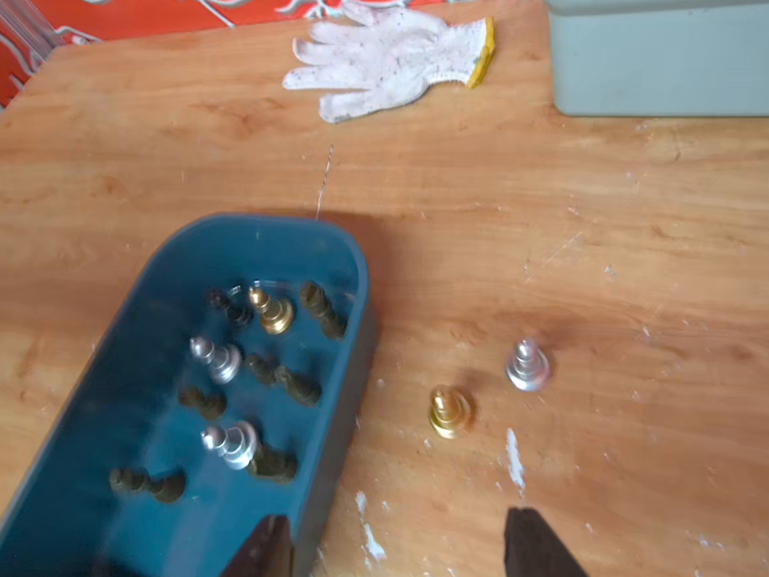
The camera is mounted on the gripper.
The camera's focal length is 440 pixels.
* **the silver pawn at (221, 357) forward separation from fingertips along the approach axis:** 19 cm
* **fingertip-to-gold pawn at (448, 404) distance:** 15 cm
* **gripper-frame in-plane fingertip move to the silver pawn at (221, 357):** 13 cm to the left; 9 cm down
